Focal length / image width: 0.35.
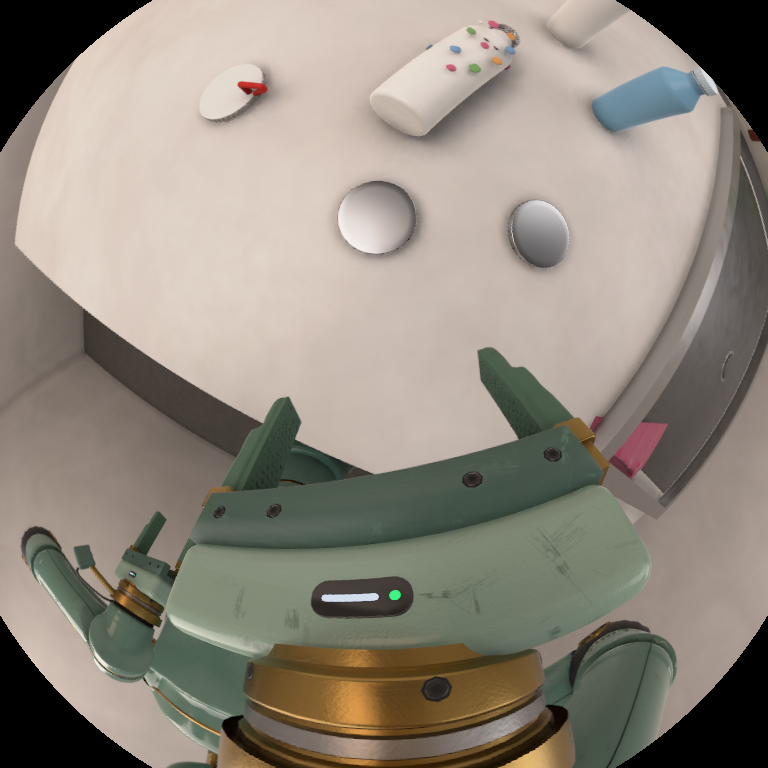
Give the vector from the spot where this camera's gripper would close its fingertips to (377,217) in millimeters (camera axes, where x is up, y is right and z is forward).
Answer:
(193, -7, 117)

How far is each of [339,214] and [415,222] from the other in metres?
0.088

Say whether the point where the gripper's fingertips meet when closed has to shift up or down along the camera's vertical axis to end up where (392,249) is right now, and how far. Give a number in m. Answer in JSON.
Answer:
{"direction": "up", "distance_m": 0.158}

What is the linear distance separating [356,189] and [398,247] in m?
0.087

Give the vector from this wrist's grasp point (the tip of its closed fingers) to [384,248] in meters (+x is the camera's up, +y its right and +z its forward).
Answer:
(0.159, 0.001, 0.134)

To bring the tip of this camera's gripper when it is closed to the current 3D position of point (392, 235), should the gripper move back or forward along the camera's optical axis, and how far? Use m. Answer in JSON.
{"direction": "forward", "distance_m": 0.127}

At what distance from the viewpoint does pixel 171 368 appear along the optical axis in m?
0.373

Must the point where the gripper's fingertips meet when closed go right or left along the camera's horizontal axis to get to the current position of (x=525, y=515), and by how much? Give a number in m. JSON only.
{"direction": "right", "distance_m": 0.028}

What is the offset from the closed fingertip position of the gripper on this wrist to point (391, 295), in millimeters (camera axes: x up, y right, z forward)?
(112, 9, 171)

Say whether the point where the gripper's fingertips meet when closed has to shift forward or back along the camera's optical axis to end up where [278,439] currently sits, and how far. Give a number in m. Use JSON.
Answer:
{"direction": "back", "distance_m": 0.023}

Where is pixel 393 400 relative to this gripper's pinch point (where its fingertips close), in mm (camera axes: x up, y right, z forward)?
(-22, 14, 240)

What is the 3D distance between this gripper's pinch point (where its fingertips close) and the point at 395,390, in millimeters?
233

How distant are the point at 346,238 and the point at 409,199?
87mm

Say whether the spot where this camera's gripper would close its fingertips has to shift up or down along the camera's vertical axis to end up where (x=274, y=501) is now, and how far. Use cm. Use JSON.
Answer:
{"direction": "down", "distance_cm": 2.9}

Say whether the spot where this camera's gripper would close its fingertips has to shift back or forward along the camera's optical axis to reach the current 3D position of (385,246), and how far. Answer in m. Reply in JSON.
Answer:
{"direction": "forward", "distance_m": 0.133}

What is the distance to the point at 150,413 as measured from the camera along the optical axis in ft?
4.542

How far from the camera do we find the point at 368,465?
1.486 feet

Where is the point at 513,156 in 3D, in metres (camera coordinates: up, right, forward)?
(0.290, 0.165, 0.229)

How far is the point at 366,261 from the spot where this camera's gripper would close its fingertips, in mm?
215

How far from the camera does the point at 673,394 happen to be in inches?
14.83
